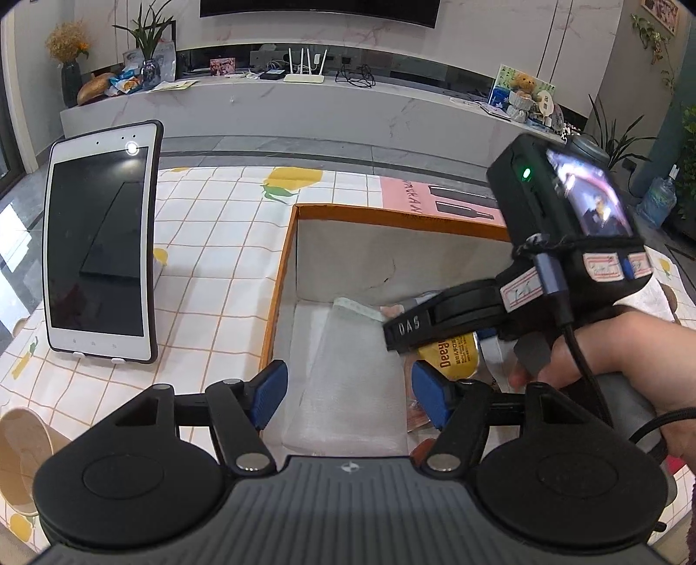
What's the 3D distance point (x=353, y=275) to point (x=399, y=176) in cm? 119.4 cm
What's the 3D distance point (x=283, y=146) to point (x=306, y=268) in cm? 136.1 cm
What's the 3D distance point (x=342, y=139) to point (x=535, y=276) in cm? 158.6 cm
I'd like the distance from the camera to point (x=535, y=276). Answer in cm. 11.8 cm
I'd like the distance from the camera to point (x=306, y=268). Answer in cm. 29.1 cm
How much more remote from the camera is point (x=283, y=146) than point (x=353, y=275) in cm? 114.1 cm
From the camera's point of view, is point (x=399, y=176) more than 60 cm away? yes
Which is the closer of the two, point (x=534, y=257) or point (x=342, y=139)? point (x=534, y=257)
